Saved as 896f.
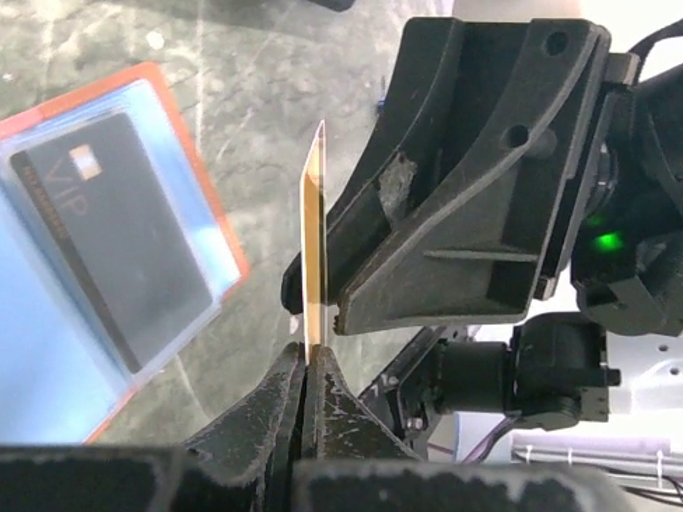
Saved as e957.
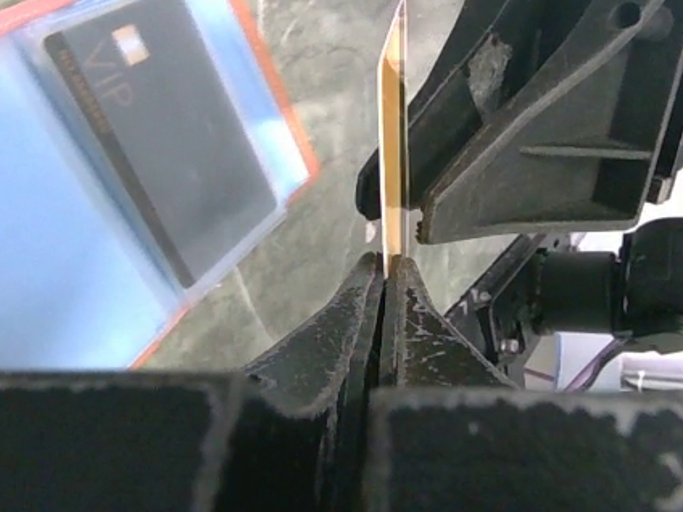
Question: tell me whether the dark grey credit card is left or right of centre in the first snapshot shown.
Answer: left

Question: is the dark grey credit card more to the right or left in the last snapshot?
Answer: left

